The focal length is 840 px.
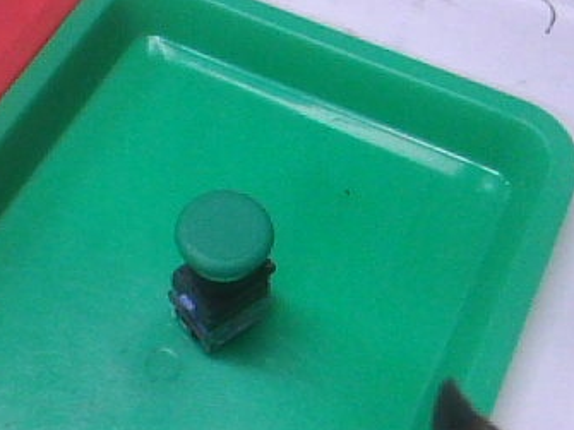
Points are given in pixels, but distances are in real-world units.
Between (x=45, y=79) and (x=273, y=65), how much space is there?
0.390ft

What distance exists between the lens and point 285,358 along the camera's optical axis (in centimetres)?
36.9

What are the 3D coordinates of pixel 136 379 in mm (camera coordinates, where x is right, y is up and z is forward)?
(-65, -71, 357)

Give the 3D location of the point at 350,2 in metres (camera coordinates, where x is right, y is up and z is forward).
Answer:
(0.035, 0.120, 0.493)

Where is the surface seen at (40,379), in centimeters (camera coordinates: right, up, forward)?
(-10.6, -7.1, 35.2)

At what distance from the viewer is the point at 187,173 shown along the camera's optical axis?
41.7 cm

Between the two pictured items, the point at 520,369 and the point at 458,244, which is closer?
the point at 520,369

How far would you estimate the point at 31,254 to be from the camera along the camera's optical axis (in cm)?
38.3

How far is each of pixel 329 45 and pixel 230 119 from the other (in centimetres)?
6.1

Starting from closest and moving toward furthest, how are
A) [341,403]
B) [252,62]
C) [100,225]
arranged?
[341,403], [100,225], [252,62]

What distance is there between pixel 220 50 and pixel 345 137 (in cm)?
8.3

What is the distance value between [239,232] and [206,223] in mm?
13

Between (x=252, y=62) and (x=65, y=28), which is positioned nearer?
(x=65, y=28)

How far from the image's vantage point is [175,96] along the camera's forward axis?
1.449 feet

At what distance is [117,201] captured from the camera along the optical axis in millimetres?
404

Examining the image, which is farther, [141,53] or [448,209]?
[141,53]

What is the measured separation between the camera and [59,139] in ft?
1.373

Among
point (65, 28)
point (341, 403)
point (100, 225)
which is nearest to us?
point (341, 403)

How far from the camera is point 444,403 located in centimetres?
11.2

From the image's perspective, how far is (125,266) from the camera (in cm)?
38.6

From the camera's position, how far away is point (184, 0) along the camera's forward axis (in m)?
0.444

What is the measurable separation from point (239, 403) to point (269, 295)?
0.157ft

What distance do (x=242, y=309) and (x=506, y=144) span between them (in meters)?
0.161
